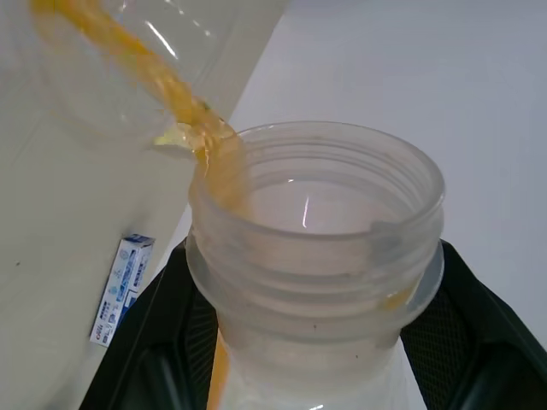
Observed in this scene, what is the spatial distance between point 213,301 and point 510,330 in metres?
0.057

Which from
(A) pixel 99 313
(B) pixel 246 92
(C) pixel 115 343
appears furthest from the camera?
(B) pixel 246 92

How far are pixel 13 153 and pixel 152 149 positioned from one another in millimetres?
185

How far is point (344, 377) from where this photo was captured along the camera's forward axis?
0.081 meters

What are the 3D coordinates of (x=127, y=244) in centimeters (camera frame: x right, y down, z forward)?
(-17.5, 5.1, 41.7)

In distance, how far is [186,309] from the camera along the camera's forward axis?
0.203 ft

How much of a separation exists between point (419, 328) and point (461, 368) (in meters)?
0.012

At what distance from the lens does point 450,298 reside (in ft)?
0.216

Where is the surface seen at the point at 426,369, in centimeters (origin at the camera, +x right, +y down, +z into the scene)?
(3.4, 3.6, 7.2)

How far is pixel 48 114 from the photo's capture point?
223 mm

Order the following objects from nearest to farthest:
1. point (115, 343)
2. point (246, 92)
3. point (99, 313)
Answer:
point (115, 343), point (99, 313), point (246, 92)

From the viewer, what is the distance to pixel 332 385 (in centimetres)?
8.2

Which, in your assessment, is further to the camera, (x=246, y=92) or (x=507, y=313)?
(x=246, y=92)

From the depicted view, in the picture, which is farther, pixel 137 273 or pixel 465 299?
pixel 137 273

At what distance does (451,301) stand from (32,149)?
0.843 feet

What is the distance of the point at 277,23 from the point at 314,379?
76.8cm

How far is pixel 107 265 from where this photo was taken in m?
0.410

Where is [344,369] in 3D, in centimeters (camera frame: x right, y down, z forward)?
(1.7, 3.8, 7.7)

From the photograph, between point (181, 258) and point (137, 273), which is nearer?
point (181, 258)

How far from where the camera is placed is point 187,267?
70mm

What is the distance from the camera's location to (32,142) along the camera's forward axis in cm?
22.1

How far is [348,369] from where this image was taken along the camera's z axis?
7.7 centimetres

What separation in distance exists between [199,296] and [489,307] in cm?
5.7
